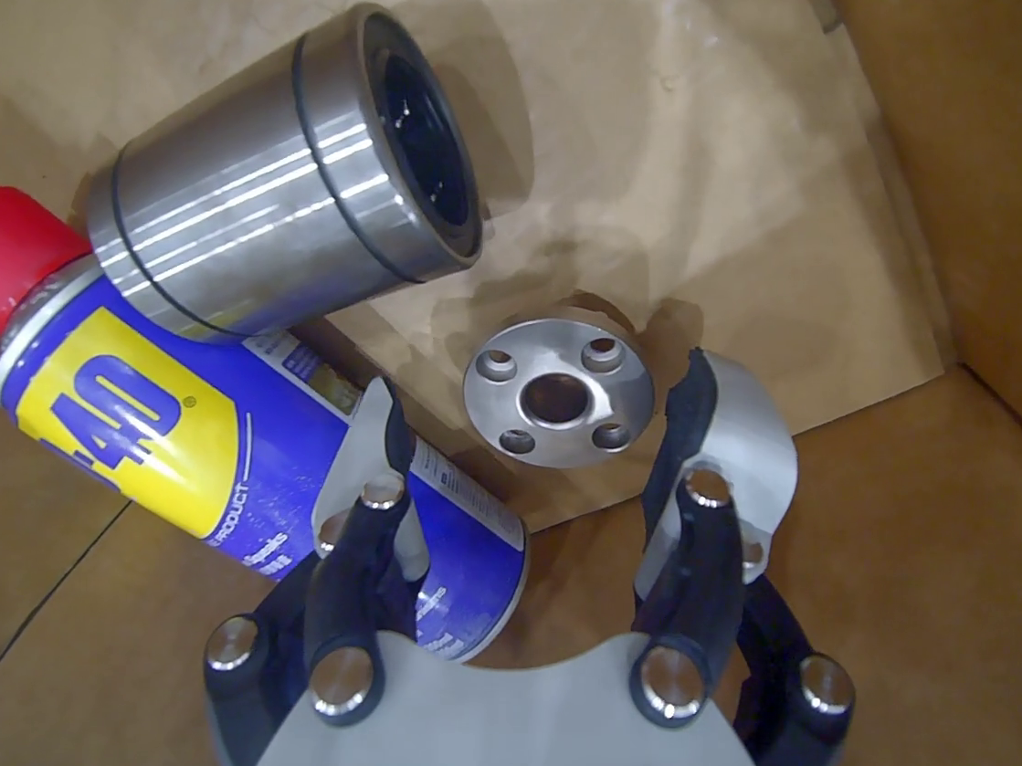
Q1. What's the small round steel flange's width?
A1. Maybe 5.5 cm.

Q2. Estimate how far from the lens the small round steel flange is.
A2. Estimated at 13.7 cm.

